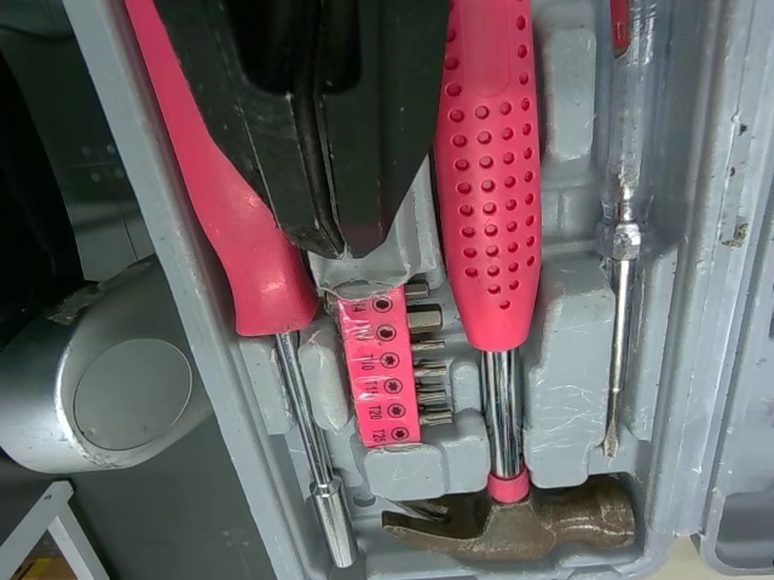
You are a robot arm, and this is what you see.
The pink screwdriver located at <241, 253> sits 10 centimeters from the camera.
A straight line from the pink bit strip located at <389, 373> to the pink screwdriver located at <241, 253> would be 5 centimeters long.
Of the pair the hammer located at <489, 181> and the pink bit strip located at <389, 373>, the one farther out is the pink bit strip.
